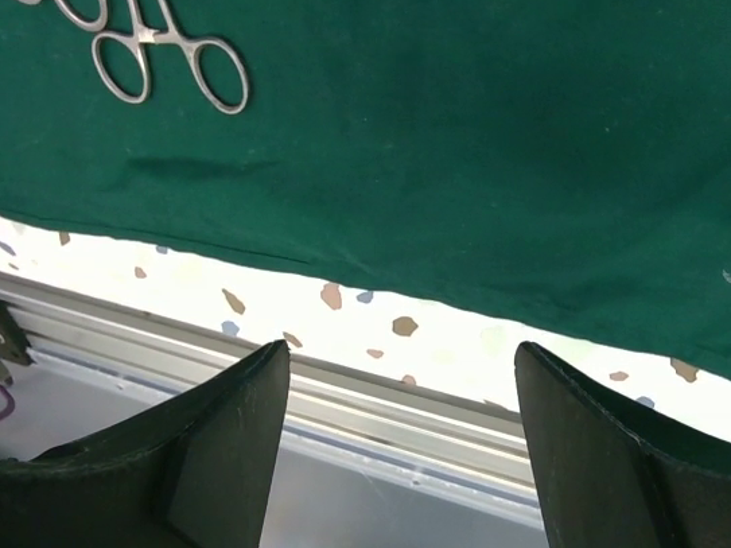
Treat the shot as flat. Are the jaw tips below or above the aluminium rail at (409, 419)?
above
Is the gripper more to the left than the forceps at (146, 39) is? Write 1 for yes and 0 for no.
0
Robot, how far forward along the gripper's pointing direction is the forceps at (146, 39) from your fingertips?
about 4.7 in
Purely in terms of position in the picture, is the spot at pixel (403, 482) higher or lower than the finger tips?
lower
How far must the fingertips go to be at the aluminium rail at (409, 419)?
about 7.0 in
